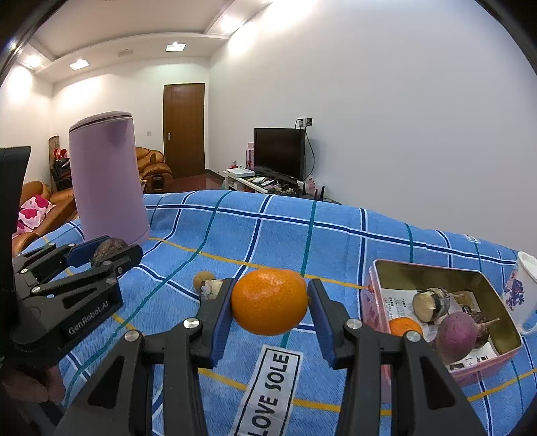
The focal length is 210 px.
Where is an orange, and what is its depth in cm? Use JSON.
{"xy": [269, 301], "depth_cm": 9.3}
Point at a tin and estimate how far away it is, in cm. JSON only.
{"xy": [376, 278], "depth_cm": 18.6}
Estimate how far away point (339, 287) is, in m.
0.24
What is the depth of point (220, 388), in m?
0.12
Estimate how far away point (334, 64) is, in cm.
118.1
